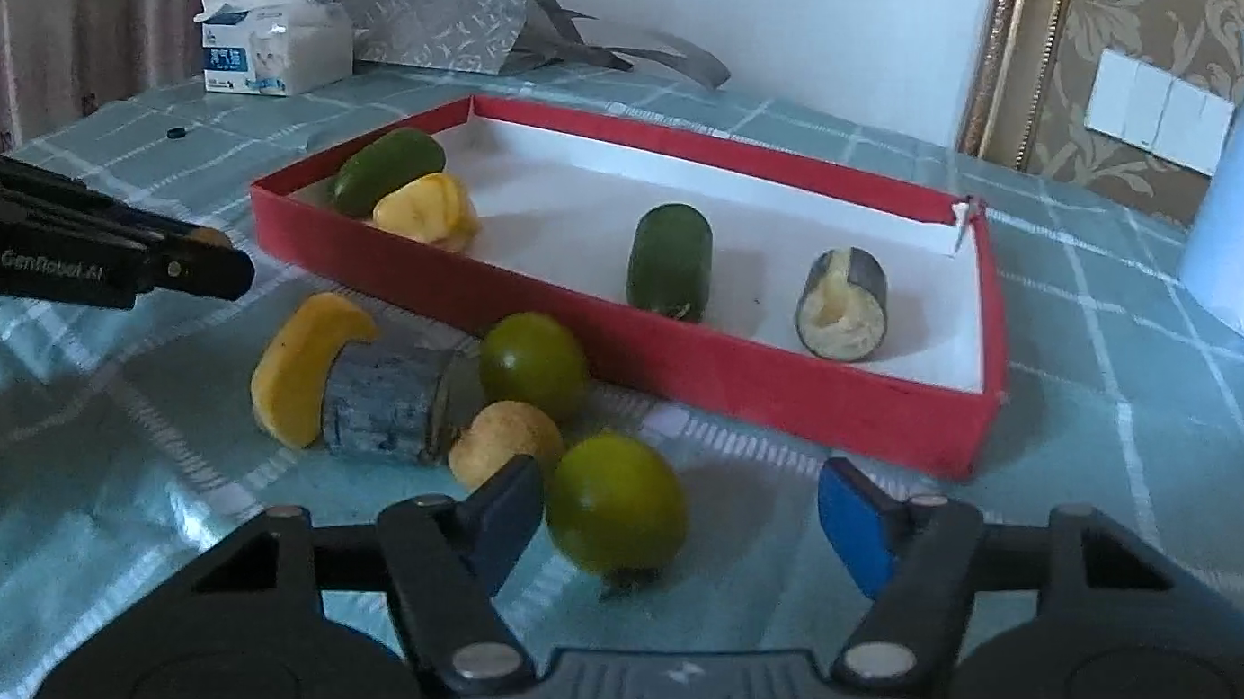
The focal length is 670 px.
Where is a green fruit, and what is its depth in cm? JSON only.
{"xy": [617, 502], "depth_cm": 14.9}
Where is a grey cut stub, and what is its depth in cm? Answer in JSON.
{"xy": [394, 407], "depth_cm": 16.4}
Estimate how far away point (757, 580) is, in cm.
16.6
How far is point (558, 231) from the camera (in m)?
0.32
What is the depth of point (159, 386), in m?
0.18
